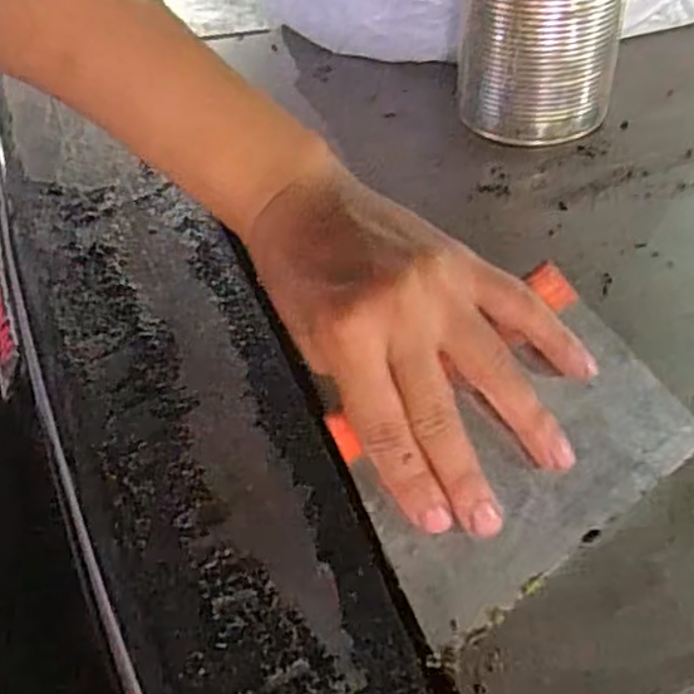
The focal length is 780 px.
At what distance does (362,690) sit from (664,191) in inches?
13.17

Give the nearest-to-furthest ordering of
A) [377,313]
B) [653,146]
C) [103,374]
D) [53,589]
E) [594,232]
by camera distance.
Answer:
[377,313] < [103,374] < [594,232] < [653,146] < [53,589]

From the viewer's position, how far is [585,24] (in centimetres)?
45.3

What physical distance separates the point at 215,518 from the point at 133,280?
165 mm

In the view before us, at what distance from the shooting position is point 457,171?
0.48 metres

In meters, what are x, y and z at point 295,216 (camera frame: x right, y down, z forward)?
(-0.021, -0.053, 0.311)

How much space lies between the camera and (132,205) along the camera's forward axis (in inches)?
19.22

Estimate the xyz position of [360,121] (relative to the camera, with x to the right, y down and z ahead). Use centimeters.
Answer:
(0.9, -16.2, 55.4)

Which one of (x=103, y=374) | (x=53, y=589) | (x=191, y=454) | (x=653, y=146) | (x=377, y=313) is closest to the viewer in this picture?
(x=377, y=313)

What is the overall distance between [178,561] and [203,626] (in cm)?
2.9

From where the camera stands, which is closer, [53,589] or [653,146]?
[653,146]

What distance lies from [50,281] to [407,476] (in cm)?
25.4

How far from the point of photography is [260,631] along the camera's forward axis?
0.979 feet

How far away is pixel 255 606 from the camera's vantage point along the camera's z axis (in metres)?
0.30

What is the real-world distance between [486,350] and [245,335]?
150 millimetres

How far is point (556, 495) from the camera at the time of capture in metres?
0.32

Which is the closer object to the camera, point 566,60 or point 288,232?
point 288,232

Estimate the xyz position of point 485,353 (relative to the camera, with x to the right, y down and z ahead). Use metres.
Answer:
(0.052, 0.002, 0.296)

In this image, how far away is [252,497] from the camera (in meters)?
0.34

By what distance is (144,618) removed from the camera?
30.5 centimetres

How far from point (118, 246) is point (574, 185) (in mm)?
275

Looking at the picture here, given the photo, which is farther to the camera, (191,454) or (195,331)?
(195,331)

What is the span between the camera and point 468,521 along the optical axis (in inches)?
11.76
